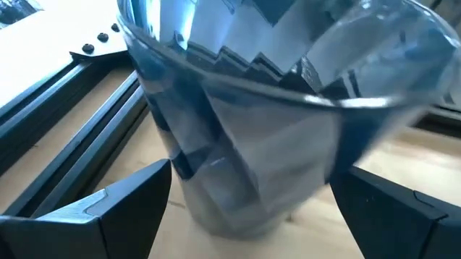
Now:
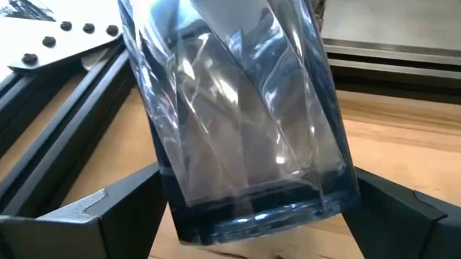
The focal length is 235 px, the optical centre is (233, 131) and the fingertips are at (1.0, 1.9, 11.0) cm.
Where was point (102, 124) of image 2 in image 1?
[141, 115]
